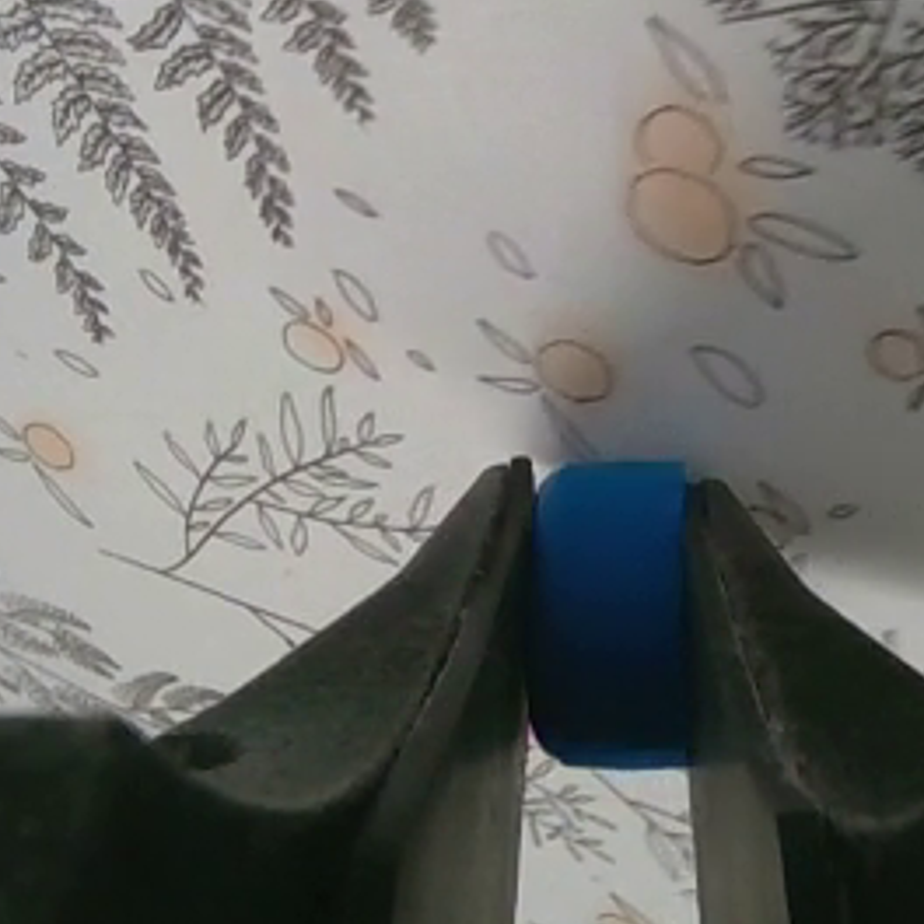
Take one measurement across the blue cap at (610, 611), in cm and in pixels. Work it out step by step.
True size ≈ 3.0 cm
Edges: (610, 463), (610, 768)
Size in the image = 768 - 463 = 305 px
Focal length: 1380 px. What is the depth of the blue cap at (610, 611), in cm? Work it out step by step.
Depth = focal length * true size / size in the image = 1380 * 3.0 / 305 = 13.6 cm
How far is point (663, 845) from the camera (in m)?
0.18
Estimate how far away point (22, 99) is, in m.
0.16
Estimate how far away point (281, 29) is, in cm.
14.0
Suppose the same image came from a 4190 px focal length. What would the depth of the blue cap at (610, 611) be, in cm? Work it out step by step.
Depth = focal length * true size / size in the image = 4190 * 3.0 / 305 = 41.2 cm
